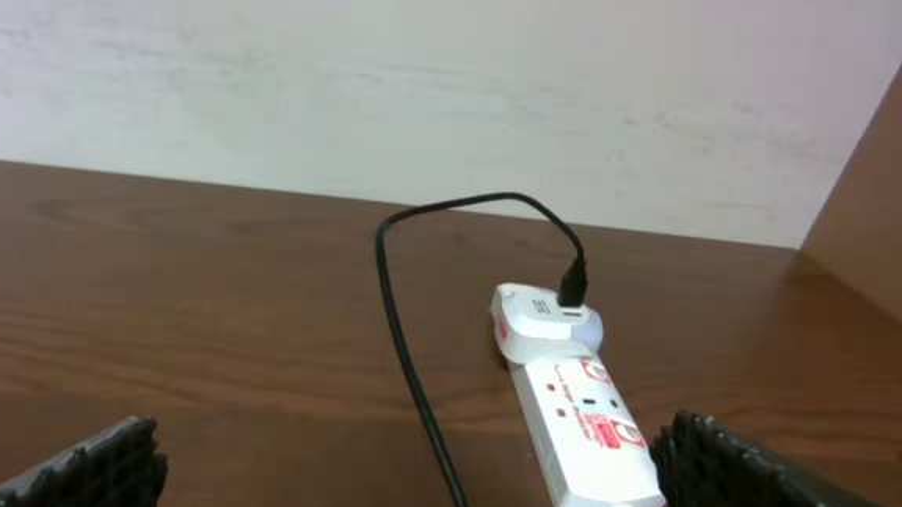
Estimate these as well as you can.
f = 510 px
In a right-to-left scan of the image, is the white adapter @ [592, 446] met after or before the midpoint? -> before
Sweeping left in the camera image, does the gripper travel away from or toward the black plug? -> away from
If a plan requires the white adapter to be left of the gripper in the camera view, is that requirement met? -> no
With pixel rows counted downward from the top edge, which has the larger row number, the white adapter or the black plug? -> the white adapter
